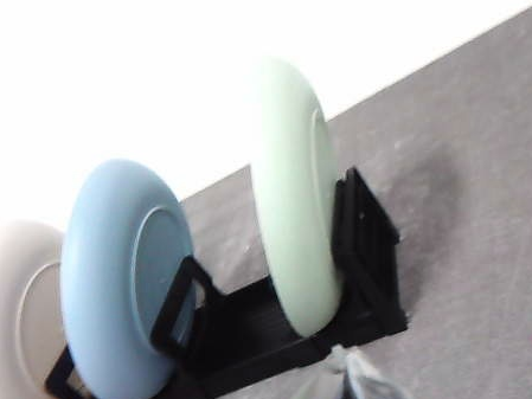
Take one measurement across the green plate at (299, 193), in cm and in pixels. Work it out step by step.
Actual span: about 17.8 cm
Edges: (284, 60), (309, 336)
Apparent span = sqrt((309 - 284)^2 + (336 - 60)^2) = 277 px
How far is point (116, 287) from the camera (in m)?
0.357
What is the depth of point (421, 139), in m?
0.576
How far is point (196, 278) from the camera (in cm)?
48.3
